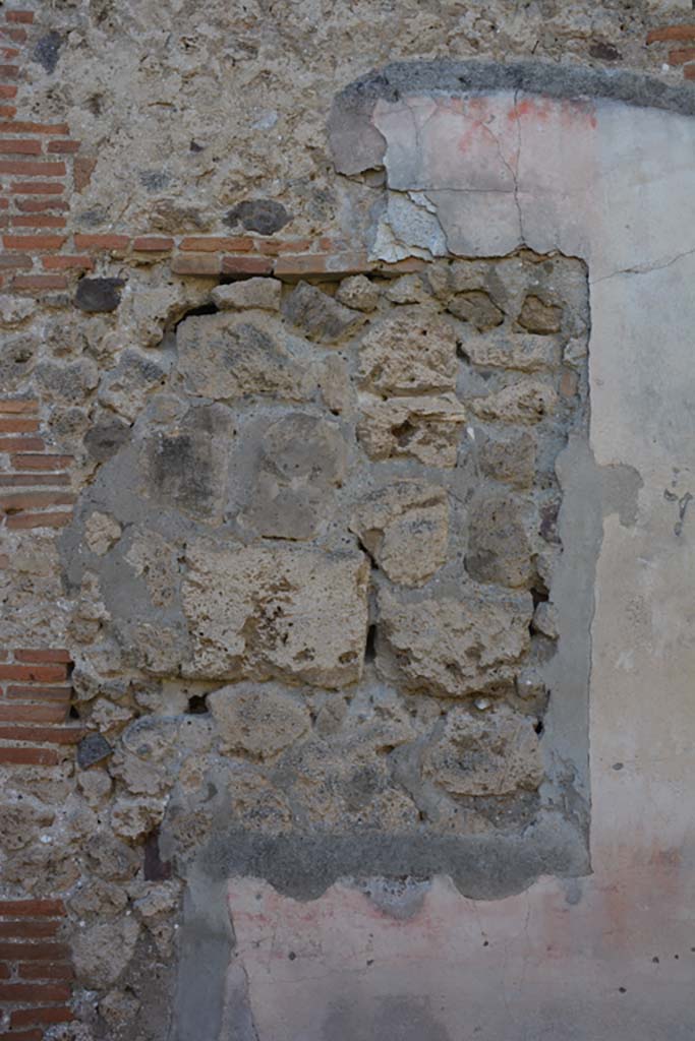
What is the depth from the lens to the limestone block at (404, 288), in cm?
236.0
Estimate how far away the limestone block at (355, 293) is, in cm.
251.1
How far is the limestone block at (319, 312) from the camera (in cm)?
253.2
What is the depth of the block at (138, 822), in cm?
243.6
